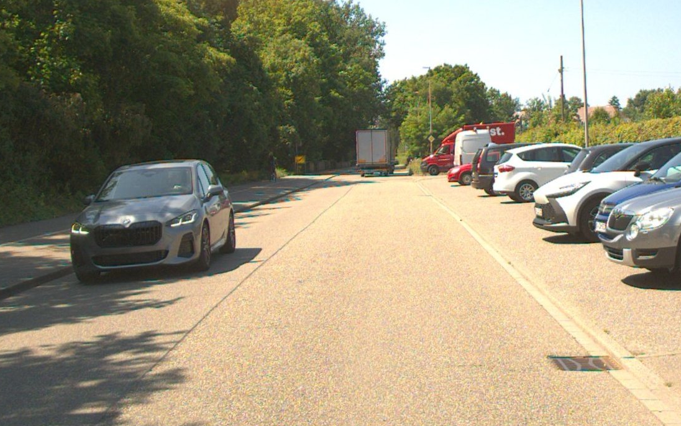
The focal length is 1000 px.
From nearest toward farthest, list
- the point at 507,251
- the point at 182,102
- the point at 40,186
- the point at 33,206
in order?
the point at 507,251
the point at 33,206
the point at 40,186
the point at 182,102

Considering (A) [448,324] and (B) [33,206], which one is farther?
(B) [33,206]

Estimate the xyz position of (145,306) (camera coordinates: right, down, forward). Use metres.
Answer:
(-2.06, 0.94, 10.92)

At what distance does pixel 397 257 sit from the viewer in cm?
1523

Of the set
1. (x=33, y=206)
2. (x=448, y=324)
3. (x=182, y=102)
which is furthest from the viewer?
(x=182, y=102)

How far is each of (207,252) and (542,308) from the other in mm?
5790

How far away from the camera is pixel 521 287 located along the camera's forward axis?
38.7 feet

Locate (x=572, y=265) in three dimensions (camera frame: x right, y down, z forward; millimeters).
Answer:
(3143, 682, 13484)

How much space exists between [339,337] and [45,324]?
3.37m

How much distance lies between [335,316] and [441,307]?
3.85ft

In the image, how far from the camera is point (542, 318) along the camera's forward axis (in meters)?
9.60

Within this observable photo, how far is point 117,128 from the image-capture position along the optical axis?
39.1m

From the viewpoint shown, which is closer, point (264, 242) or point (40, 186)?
point (264, 242)

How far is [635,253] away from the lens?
11.1 m

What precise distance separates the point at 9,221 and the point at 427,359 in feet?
65.4

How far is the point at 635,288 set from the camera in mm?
11015

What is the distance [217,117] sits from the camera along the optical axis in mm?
62071

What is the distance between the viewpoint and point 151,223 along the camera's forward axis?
1387 cm

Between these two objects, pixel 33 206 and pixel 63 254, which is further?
pixel 33 206

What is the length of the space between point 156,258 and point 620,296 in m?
6.47

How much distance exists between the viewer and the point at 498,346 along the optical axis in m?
8.20

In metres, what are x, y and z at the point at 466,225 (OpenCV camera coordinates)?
(2.74, 0.26, 21.69)

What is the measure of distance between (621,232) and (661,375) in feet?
14.9
